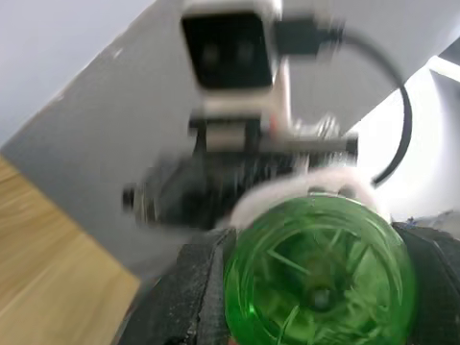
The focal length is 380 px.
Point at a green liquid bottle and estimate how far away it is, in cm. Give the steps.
Location: (321, 292)
Endpoints: (225, 305), (413, 278)
Apparent span = √((413 − 225)² + (305 − 278)²) = 190 px
Physical span ≈ 4.1 cm
Distance = focal length × physical span / apparent span = 380 × 4.1 / 190 = 8.2 cm
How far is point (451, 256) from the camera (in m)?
0.076
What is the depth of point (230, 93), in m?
0.180
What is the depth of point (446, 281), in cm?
7.1
